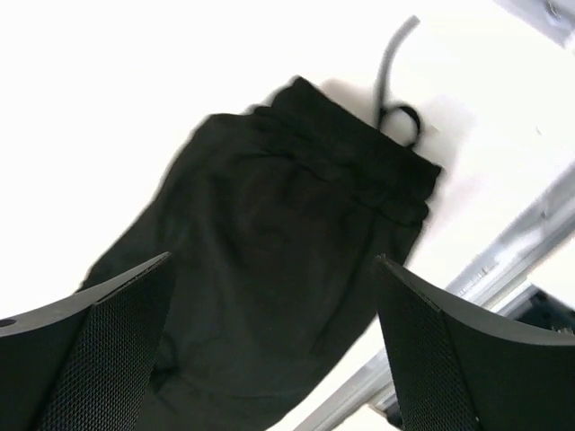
Which one is more distant from the lens: the spot at column 437, row 139 or the spot at column 370, row 416?
A. the spot at column 370, row 416
B. the spot at column 437, row 139

A

In this picture, how far from the camera is the spot at column 276, row 295?
A. 2.4 inches
B. 5.0 inches
C. 10.3 inches

C

Find the depth of the spot at column 303, row 180.
A. 18.8 inches
B. 37.0 inches
C. 72.7 inches
D. 9.6 inches

D

Find the depth of the spot at column 209, row 236.
A. 22.6 inches
B. 15.0 inches
C. 10.0 inches

C

Estimate depth: the spot at column 345, row 222.
A. 9.6 inches
B. 18.1 inches

A

Could you tell me how far apart the spot at column 370, row 416 and the spot at column 437, row 139 really are?
A. 43.3 inches
B. 27.8 inches
C. 11.5 inches
D. 17.8 inches

C

